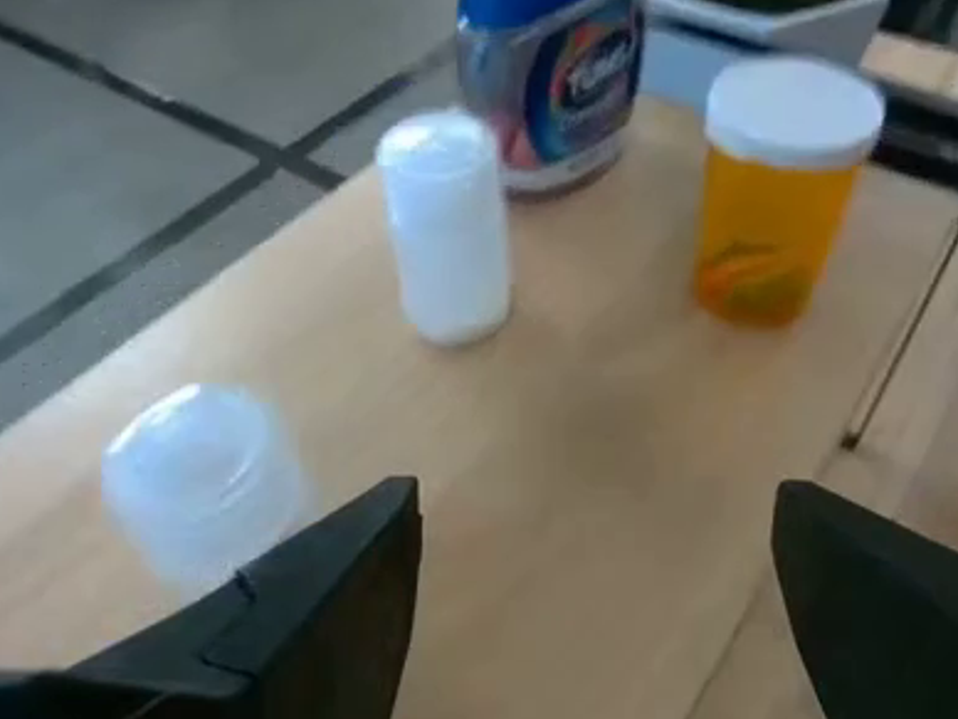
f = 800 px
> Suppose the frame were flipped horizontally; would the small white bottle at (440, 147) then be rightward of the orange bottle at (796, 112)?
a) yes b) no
a
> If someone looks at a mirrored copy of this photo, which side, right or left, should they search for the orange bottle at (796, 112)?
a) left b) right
a
